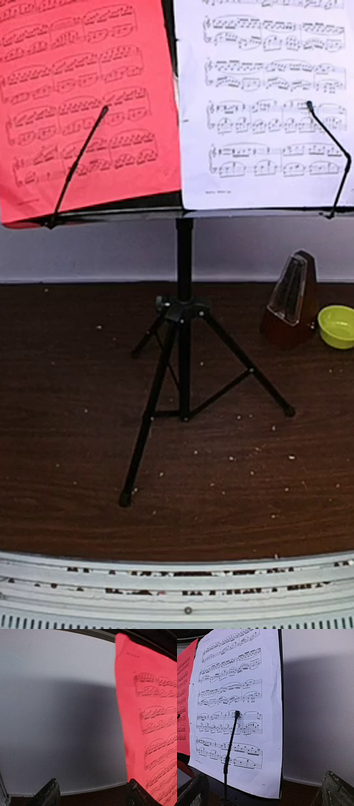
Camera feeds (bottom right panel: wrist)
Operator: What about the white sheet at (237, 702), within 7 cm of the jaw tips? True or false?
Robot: False.
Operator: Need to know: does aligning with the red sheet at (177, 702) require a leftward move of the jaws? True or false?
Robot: True.
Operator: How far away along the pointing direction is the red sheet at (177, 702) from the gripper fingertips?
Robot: 9.2 in.
